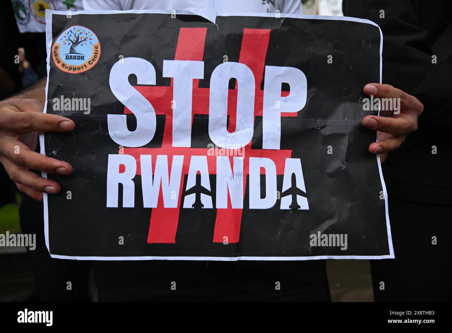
The real-world distance between the black trousers seen at (212, 280) and the spot at pixel (170, 174) is approximately 145 millimetres.
The picture puts the spot at pixel (170, 174) at a depth of 671 millimetres.
The camera sees the black trousers seen at (212, 280) at a depth of 693 millimetres.
The black poster sits 674 millimetres from the camera.
The camera is separated from the spot at pixel (366, 249) by 686 millimetres.
Taking depth into account, the spot at pixel (366, 249) and the black poster seen at (214, 138) are 236 millimetres apart.
The spot at pixel (408, 262) has a depth from the camera of 764 millimetres.
